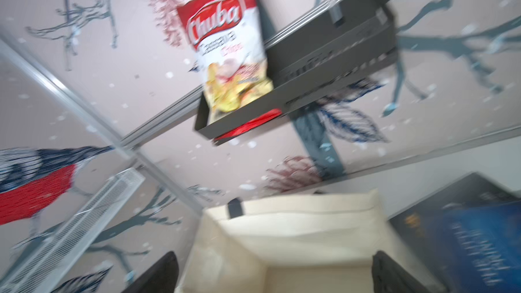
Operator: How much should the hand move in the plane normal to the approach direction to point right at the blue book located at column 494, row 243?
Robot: 34.8 cm to the right / 17.5 cm down.
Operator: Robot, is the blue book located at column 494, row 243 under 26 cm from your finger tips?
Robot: No.
